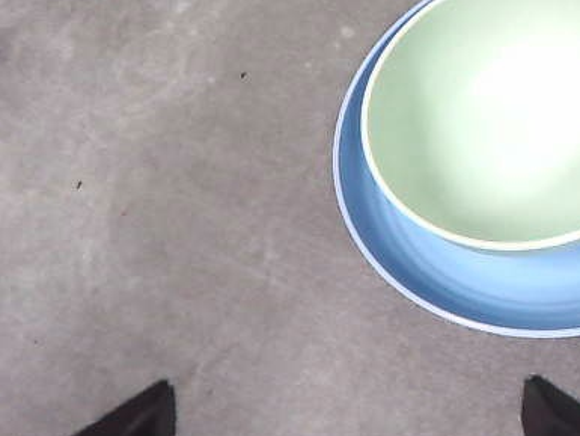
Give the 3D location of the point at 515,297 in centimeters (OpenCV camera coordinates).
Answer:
(10.3, 3.6, 30.2)

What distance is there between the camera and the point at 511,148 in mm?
336

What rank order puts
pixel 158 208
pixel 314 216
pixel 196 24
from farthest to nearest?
pixel 196 24 > pixel 158 208 > pixel 314 216

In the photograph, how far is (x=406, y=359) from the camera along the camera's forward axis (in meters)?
0.314

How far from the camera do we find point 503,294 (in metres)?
0.306

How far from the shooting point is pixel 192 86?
0.433m

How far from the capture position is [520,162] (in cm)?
33.2

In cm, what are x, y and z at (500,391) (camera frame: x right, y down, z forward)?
(9.3, 7.7, 29.2)

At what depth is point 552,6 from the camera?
0.306m

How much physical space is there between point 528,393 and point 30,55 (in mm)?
471

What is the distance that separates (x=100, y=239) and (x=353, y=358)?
176mm

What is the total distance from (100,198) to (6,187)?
0.076 m

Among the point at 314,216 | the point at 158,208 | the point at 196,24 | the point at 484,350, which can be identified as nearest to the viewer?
the point at 484,350

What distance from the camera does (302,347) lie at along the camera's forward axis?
336 millimetres

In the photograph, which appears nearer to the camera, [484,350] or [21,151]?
[484,350]

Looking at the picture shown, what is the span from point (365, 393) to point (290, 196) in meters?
0.117

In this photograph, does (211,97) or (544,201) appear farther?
(211,97)

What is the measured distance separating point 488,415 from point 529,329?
0.043 metres

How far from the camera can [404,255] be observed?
12.86 inches

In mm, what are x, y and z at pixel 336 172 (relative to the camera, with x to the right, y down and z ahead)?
(24, -23, 344)

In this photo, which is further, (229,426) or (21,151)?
(21,151)

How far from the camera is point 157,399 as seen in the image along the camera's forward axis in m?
0.114
